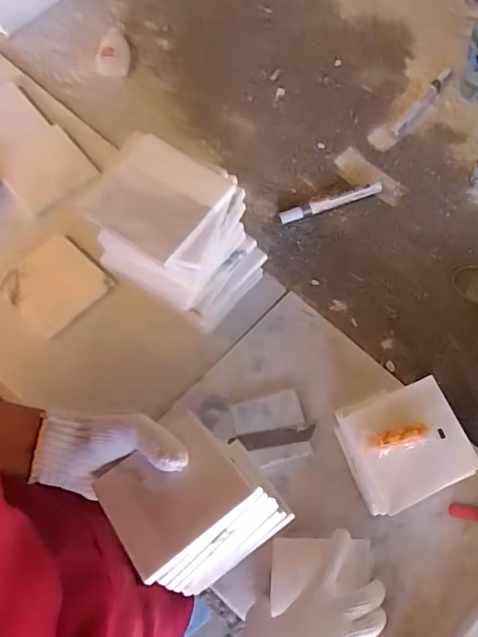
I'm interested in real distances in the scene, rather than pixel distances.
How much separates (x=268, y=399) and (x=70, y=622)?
0.277 metres

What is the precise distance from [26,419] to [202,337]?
0.226 metres

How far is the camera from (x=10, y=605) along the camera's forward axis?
29.8 centimetres

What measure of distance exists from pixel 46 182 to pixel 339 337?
437 millimetres

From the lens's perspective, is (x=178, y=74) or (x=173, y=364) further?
(x=178, y=74)

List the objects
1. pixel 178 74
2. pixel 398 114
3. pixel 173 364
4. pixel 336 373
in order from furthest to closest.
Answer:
1. pixel 178 74
2. pixel 398 114
3. pixel 173 364
4. pixel 336 373

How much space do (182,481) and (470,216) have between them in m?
0.512

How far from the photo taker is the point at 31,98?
2.730 feet

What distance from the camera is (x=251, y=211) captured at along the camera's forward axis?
71.0 cm

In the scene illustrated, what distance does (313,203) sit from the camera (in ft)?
2.249

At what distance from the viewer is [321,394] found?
22.31 inches

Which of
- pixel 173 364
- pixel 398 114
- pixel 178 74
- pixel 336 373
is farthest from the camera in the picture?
pixel 178 74

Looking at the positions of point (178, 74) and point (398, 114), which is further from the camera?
point (178, 74)

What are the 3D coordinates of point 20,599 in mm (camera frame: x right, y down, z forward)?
(-117, 163, 310)

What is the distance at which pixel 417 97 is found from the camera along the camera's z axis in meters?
0.725

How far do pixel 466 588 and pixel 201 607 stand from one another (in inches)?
24.15

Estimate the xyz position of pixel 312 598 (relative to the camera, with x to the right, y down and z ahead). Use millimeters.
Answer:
(73, 270, 454)

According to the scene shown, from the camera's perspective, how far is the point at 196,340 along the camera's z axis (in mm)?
643

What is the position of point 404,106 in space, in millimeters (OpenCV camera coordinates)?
(249, -303, 724)

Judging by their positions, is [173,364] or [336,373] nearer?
[336,373]

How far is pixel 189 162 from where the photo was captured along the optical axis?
50.6 cm

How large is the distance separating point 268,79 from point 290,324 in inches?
15.75

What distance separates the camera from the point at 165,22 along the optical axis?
881mm
